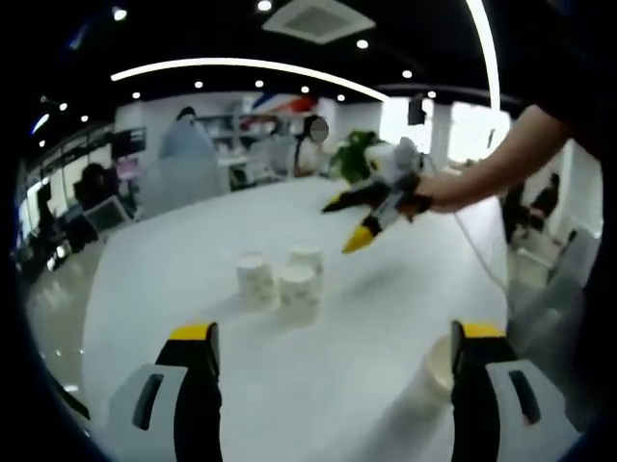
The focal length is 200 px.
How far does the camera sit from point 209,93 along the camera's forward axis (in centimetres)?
326.5

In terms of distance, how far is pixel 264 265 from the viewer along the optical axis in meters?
0.310

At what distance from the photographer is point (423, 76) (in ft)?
10.656

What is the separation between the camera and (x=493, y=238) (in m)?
0.613

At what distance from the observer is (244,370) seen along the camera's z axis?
8.62 inches

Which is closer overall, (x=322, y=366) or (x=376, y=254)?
(x=322, y=366)

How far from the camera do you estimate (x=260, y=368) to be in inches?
8.93

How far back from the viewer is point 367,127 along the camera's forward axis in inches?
212.35

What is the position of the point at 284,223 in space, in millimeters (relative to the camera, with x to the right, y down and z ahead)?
(-147, -42, 653)

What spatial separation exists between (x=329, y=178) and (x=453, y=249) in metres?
0.950

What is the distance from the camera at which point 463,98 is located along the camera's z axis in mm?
3475

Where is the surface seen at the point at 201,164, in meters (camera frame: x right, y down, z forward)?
(-0.662, -0.375, 0.859)

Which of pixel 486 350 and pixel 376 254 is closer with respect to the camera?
pixel 486 350

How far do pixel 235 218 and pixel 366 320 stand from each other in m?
0.586

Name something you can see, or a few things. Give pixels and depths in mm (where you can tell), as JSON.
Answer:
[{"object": "green plant", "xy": [352, 154], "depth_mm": 720}, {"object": "cable", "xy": [484, 265]}, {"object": "round white table", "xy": [183, 260], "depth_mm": 432}]

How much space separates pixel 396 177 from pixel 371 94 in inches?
224.33

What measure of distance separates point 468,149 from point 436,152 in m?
0.893

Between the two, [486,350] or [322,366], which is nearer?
[486,350]
